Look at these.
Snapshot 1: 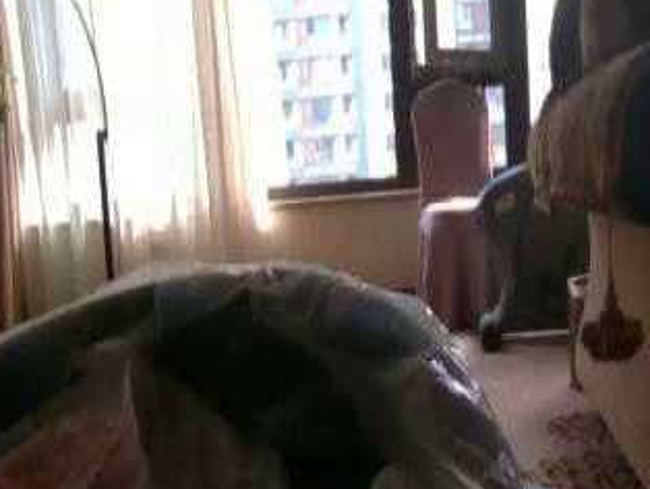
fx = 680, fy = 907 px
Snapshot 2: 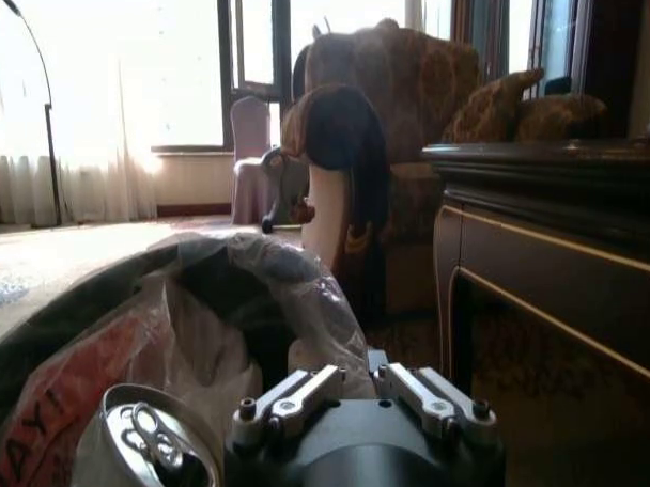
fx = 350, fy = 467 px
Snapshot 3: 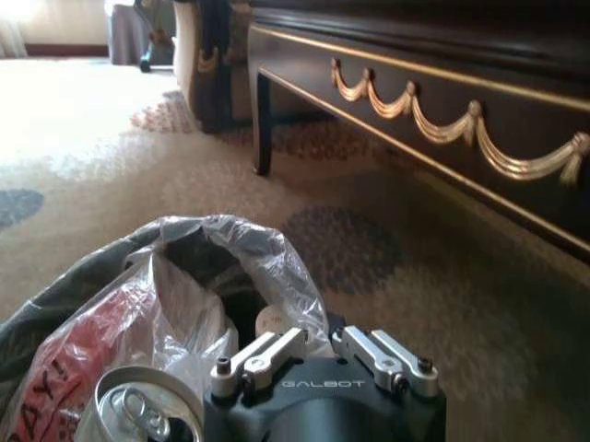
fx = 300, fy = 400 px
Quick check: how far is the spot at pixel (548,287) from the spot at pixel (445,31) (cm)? 66 centimetres
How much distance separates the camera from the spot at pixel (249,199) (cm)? Maybe 103 centimetres.
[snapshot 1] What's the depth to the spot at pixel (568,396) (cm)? About 190 centimetres.
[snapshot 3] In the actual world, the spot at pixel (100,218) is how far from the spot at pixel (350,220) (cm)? That's roughly 77 centimetres.
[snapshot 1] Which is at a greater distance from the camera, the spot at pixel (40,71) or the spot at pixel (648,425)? Probably the spot at pixel (40,71).
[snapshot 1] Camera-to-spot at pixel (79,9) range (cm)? I'd say 357 centimetres.
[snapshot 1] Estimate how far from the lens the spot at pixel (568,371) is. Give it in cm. Its depth is about 214 centimetres.
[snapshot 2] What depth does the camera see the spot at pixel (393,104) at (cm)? Its depth is about 174 centimetres.
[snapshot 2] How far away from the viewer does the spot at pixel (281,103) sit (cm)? The camera is 373 centimetres from the spot at pixel (281,103).
